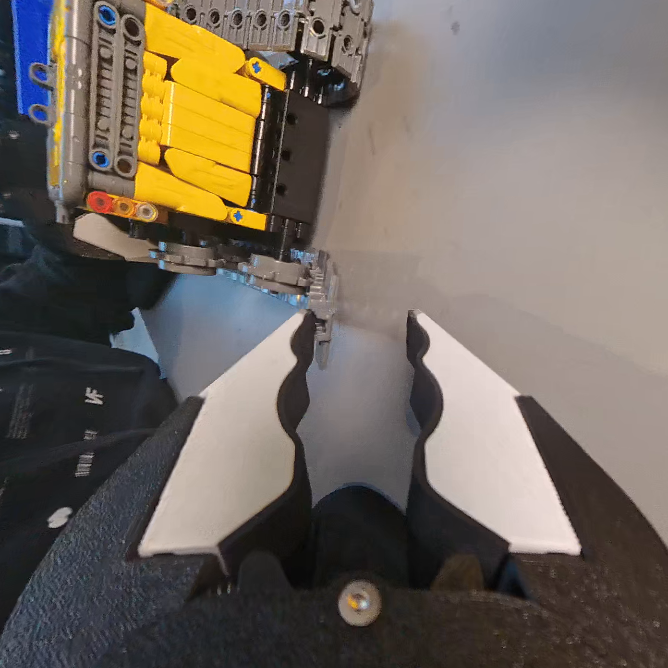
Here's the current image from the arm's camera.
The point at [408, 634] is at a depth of 4.6 cm.
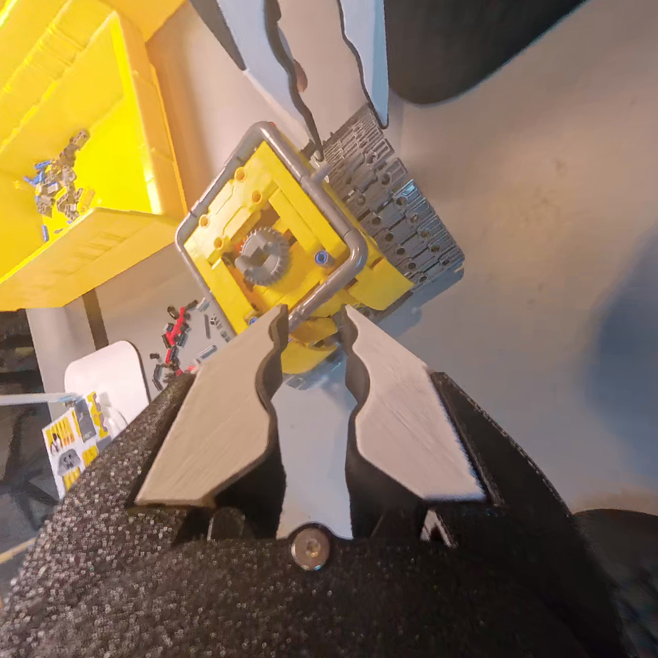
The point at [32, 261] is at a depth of 28.7 cm.
